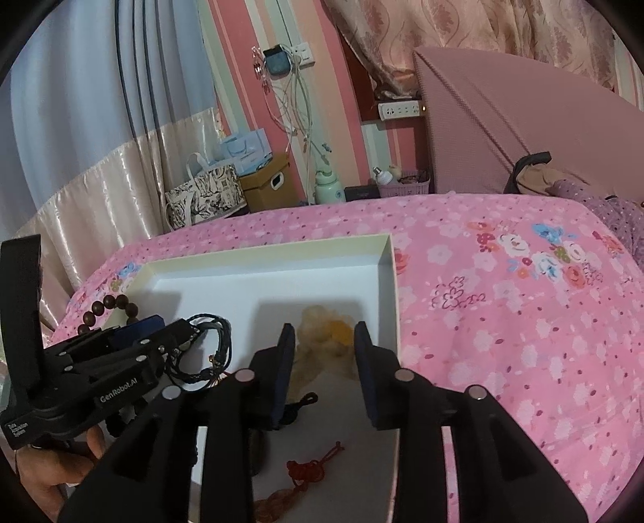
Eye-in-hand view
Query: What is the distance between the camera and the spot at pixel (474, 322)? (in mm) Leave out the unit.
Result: 151
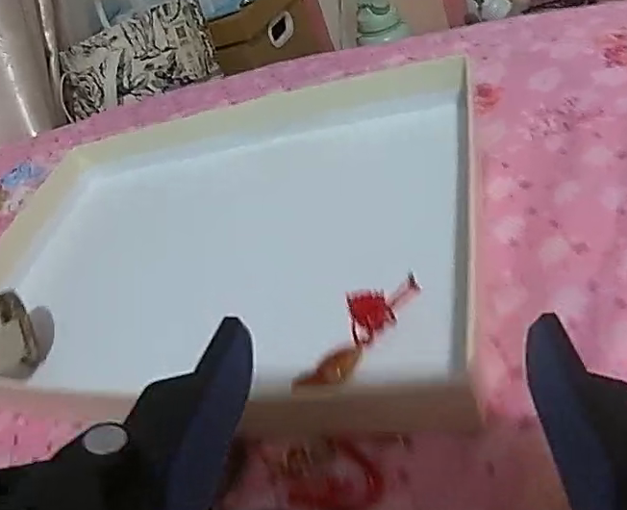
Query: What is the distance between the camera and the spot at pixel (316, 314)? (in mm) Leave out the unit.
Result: 275
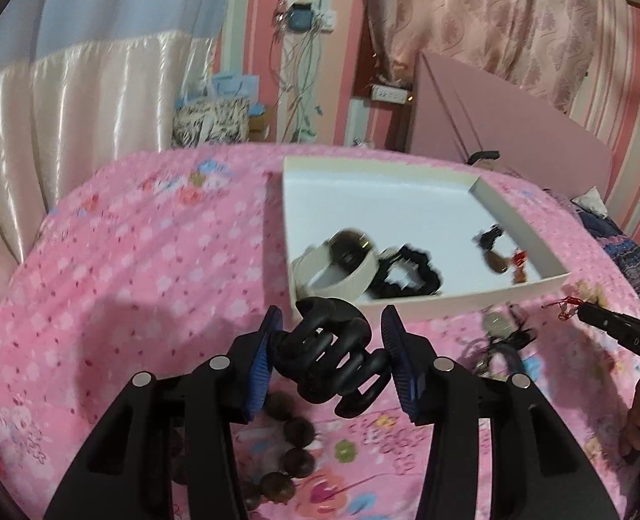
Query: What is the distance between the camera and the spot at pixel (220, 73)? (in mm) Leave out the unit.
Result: 805
